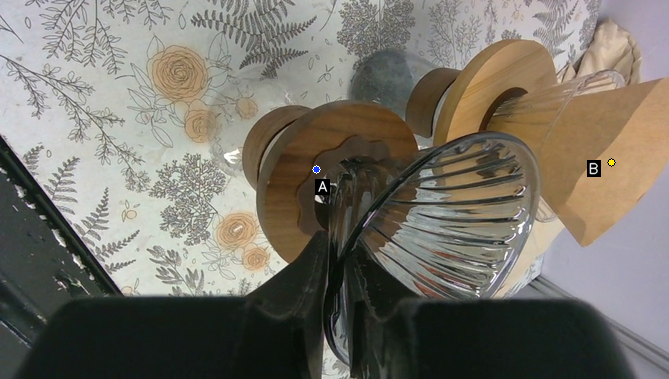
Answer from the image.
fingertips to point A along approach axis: 1.4 in
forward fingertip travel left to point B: 1.3 in
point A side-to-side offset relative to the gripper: left by 0.4 in
